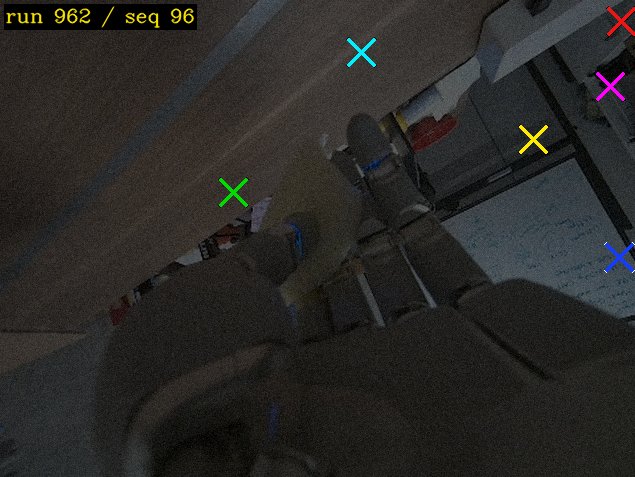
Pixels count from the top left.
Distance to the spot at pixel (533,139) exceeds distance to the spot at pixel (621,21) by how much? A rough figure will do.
0.4 m
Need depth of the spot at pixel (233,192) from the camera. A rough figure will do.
0.4 m
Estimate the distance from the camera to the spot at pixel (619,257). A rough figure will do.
1.6 m
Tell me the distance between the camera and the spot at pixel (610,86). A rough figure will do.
1.7 m
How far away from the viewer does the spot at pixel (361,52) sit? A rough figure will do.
0.3 m
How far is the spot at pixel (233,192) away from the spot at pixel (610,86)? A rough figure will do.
2.1 m
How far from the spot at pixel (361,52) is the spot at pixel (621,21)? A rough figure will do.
1.9 m
